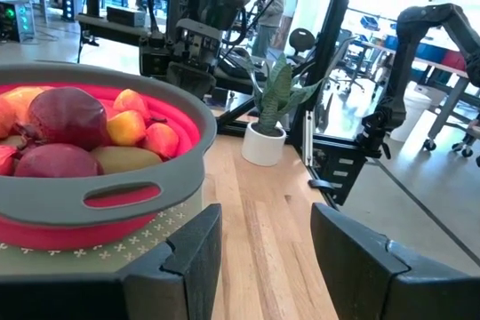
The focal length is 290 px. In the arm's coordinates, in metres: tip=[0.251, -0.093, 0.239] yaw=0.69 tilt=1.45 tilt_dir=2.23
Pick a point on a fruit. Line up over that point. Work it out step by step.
Fruit: at (68, 115)
Where the gripper would land: below the picture
Error right in the picture ≈ -0.120 m
Error up in the picture ≈ 0.090 m
Picture right, in the arm's axes = (cos(yaw), sin(yaw)) = (cos(0.69), sin(0.69)) = (0.771, 0.637)
Picture up, in the arm's axes = (-sin(yaw), cos(yaw)) = (-0.637, 0.771)
Move = error right × picture right + error up × picture up = -0.120 × (0.771, 0.637) + 0.090 × (-0.637, 0.771) = (-0.150, -0.007) m
Goal = tip + move = (0.251, -0.093) + (-0.150, -0.007) = (0.101, -0.100) m
Distance to move = √((-0.150)² + (-0.007)²) = 0.150 m
Lined up before the move (within 0.02 m)? 0.150 ≥ 0.02, so no
